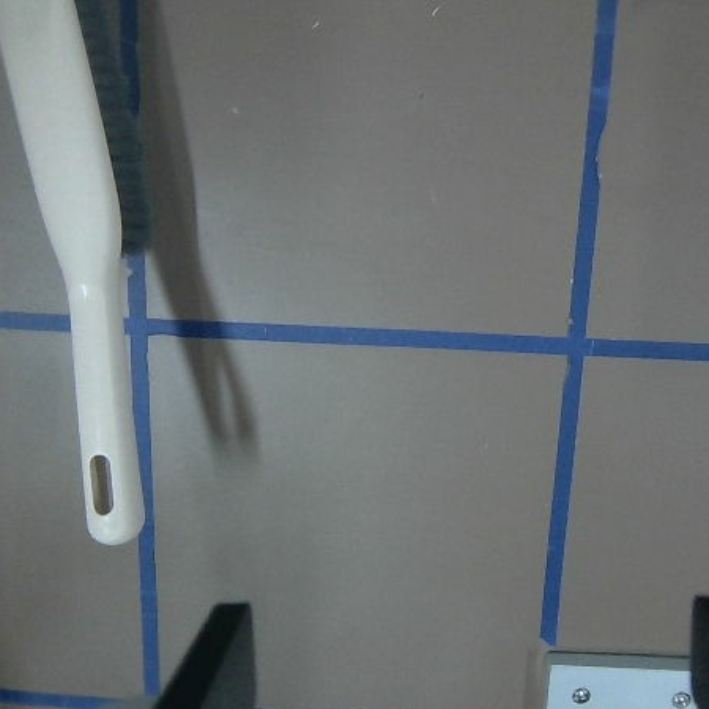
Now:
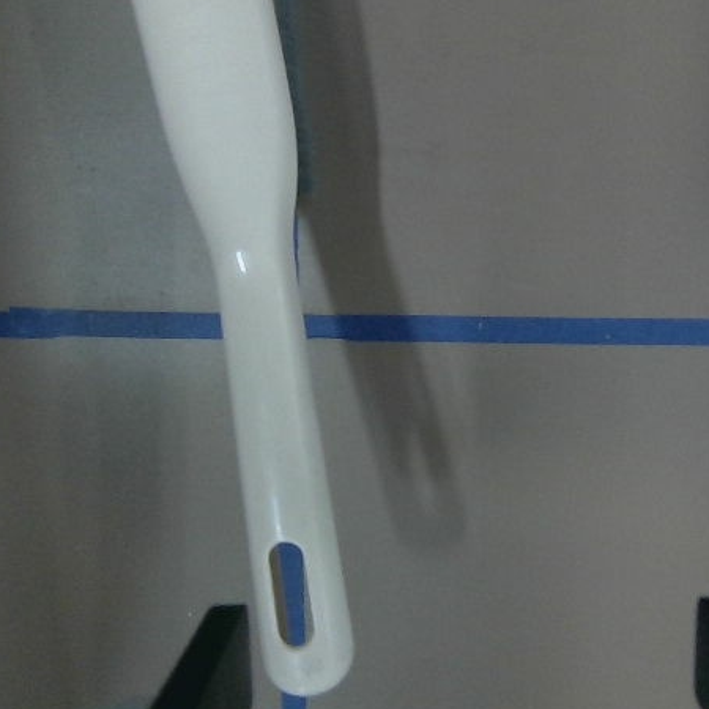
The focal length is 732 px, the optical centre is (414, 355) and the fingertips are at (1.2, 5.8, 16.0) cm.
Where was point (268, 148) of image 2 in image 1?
[98, 226]
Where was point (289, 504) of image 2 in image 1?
[103, 433]
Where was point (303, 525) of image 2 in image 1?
[110, 445]
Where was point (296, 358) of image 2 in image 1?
[112, 350]
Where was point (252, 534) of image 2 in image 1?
[82, 450]
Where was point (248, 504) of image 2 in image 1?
[81, 433]
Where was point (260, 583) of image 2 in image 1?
[85, 478]
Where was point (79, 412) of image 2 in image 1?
[5, 378]
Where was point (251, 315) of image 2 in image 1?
[86, 325]
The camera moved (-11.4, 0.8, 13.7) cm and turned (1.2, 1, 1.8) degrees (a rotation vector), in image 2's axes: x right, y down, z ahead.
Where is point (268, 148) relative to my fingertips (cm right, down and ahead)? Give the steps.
Match in image 1: (98, 226)
Lens distortion: small
With the camera's turn undone = (98, 226) rotated by (-1.2, -1, -1.8) degrees = (80, 251)
Parallax in x = 80 - 268 = -188 px
Pixels from centre = 80 - 414 = -334 px
Depth = (focal length · move right - pixels from centre · move ahead) / parallax = (732 · (-11.4) - (-334) · 13.7) / (-188) = (-8344.8 - (-4575.8)) / (-188) = -3769 / (-188) = 20.0 cm
Right of the camera = (x - centre x) · depth / focal length = (268 - 414) · 20.0 / 732 = -4.0 cm
Down from the camera = (y - centre y) · depth / focal length = (148 - 355) · 20.0 / 732 = -5.7 cm
From the fingertips = (right, down, depth) - fingertips = (-4.0, -5.7, 20.0) - (1.2, 5.8, 16.0) = (-5.2, -11.5, 4.0) cm
Would closing now pinch that exact spot? no
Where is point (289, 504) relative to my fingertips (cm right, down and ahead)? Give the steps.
Match in image 1: (103, 433)
Lens distortion: small
With the camera's turn undone = (103, 433) rotated by (-1.2, -1, -1.8) degrees = (90, 459)
Parallax in x = 90 - 289 = -199 px
Pixels from centre = 90 - 414 = -324 px
Depth = (focal length · move right - pixels from centre · move ahead) / parallax = (732 · (-11.4) - (-324) · 13.7) / (-199) = (-8344.8 - (-4438.8)) / (-199) = -3906 / (-199) = 19.6 cm
Right of the camera = (x - centre x) · depth / focal length = (289 - 414) · 19.6 / 732 = -3.3 cm
Down from the camera = (y - centre y) · depth / focal length = (504 - 355) · 19.6 / 732 = 4.0 cm
From the fingertips = (right, down, depth) - fingertips = (-3.3, 4.0, 19.6) - (1.2, 5.8, 16.0) = (-4.5, -1.8, 3.6) cm
Would closing now pinch that exact spot? no
